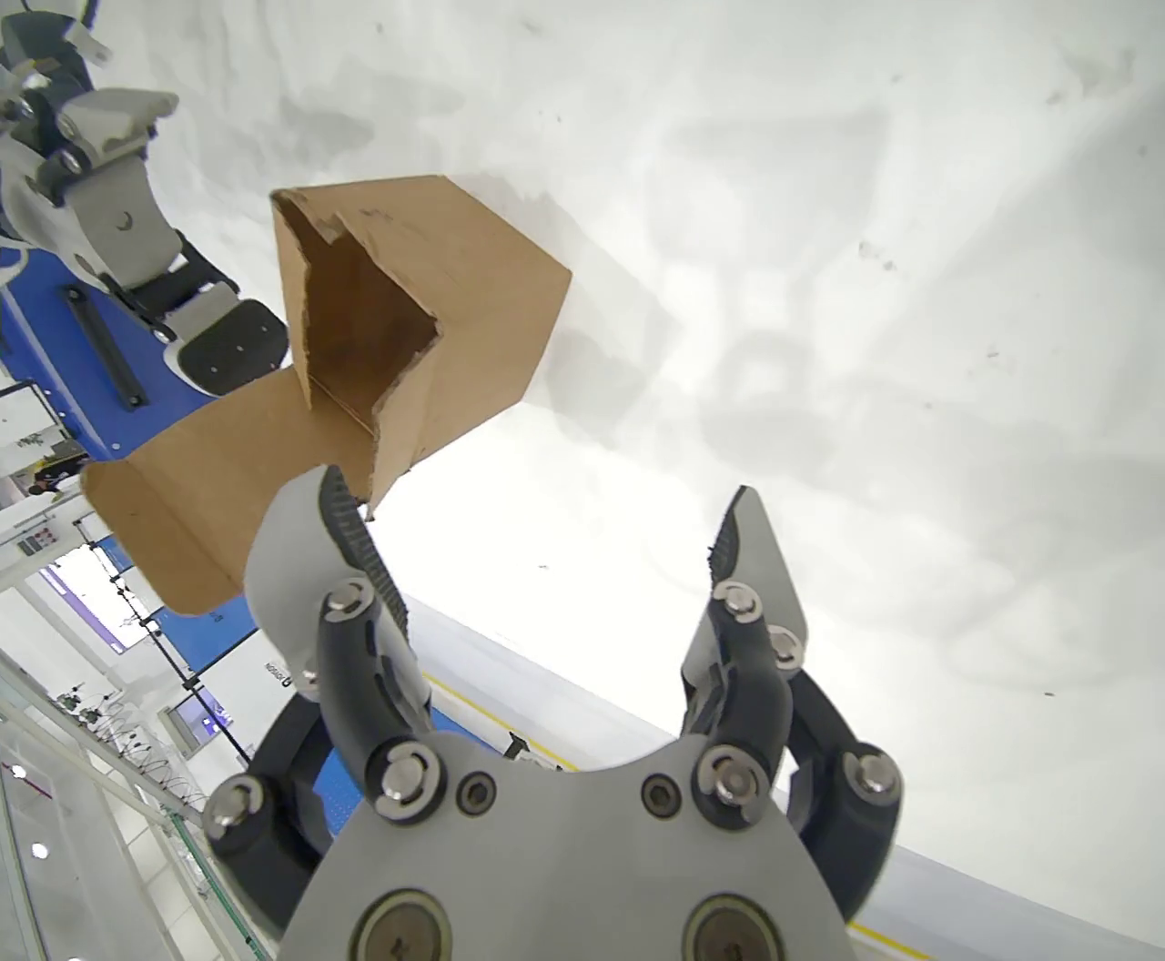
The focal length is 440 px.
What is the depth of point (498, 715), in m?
2.831
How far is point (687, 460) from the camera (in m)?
0.210
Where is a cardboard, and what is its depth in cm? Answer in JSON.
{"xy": [390, 338], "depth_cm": 22.3}
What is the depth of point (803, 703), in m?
0.079
